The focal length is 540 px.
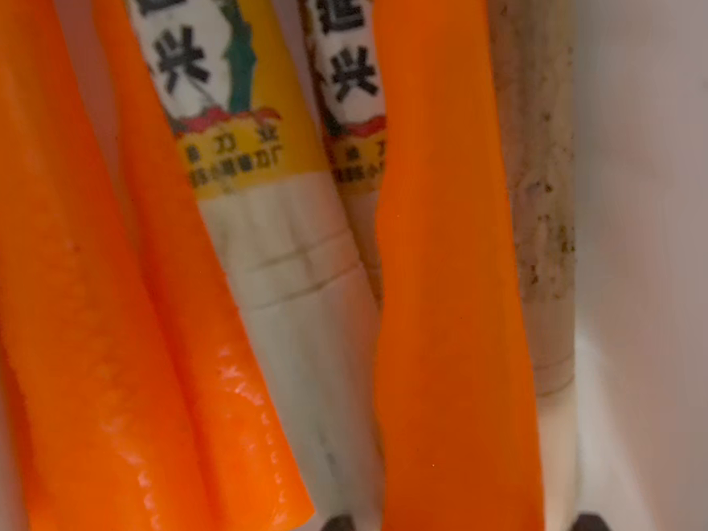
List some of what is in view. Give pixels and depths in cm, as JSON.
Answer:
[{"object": "orange-handled sickle", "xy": [451, 182], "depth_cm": 8.0}]

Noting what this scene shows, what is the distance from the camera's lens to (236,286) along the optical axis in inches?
3.76

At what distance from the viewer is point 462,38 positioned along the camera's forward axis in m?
0.079

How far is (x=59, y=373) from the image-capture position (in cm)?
11.5

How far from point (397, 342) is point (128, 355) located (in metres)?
0.059

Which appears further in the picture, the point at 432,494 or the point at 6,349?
the point at 6,349

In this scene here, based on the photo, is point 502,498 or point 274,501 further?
point 274,501

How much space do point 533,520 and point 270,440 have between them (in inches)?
2.36

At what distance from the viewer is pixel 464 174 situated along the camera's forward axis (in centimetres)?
7.9

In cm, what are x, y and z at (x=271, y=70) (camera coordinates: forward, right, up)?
(9.0, -1.2, 3.0)

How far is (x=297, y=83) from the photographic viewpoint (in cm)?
9.4

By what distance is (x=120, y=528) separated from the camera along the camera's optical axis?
122mm

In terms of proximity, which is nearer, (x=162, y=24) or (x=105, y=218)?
(x=162, y=24)

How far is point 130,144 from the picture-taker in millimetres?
106

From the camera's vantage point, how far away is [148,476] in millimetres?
121

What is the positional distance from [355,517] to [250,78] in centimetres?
7.3

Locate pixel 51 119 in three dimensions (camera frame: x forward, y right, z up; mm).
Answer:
(106, -52, 25)

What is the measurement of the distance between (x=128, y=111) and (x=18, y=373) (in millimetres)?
52
